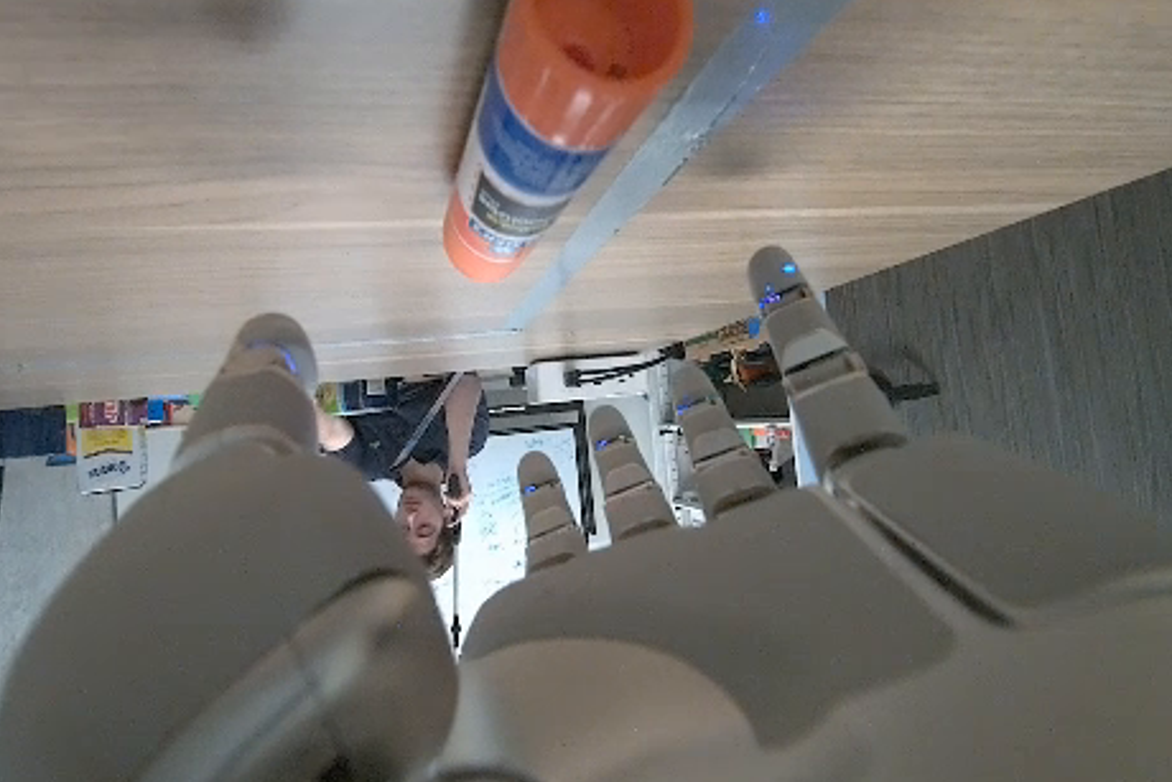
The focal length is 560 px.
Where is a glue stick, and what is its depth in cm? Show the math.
Location: (602, 11)
Edge pixels: (488, 77), (632, 120)
Span in pixels = √((632 - 488)² + (120 - 77)²) = 150 px
Actual span ≈ 2.6 cm
Depth = focal length × actual span / span in pixels = 560 × 2.6 / 150 = 9.7 cm
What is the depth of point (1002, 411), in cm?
114.6
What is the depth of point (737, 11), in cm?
10.8
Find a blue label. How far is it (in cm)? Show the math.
Location: (543, 169)
Edge pixels: (481, 110), (580, 182)
Span in pixels = √((580 - 481)² + (182 - 110)²) = 122 px
Actual span ≈ 2.2 cm
Depth = focal length × actual span / span in pixels = 560 × 2.2 / 122 = 10.1 cm
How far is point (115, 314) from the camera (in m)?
0.279
